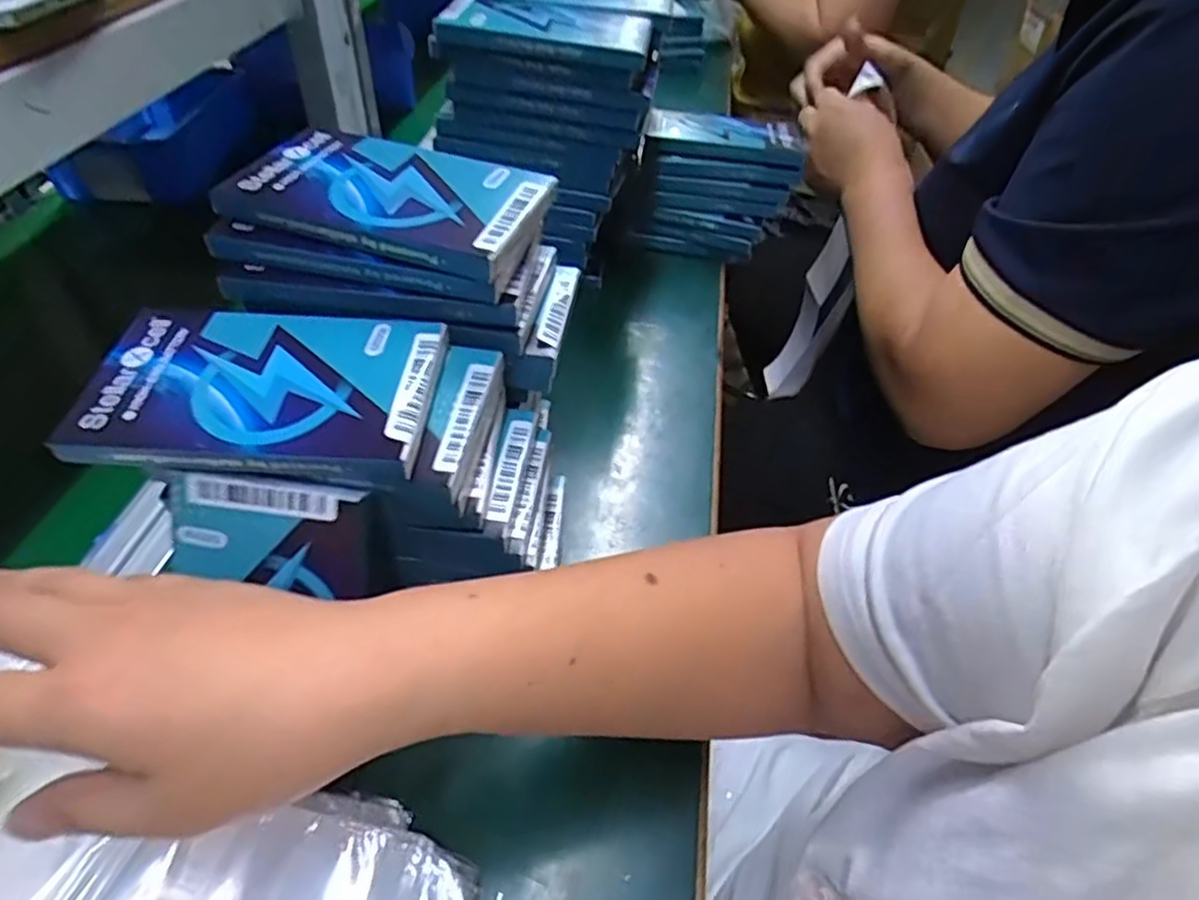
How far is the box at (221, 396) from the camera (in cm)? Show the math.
Edges: (85, 386), (432, 404)
Physical span ≈ 14.0 cm
Span in pixels = sqrt((432 - 85)^2 + (404 - 386)^2) = 347 px
Focal length ≈ 710 px
Depth = focal length * physical span / span in pixels = 710 * 14.0 / 347 = 28.6 cm
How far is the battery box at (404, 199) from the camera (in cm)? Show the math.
Edges: (240, 169), (535, 236)
Physical span ≈ 13.8 cm
Span in pixels = sqrt((535 - 240)^2 + (236 - 169)^2) = 303 px
Depth = focal length * physical span / span in pixels = 710 * 13.8 / 303 = 32.3 cm
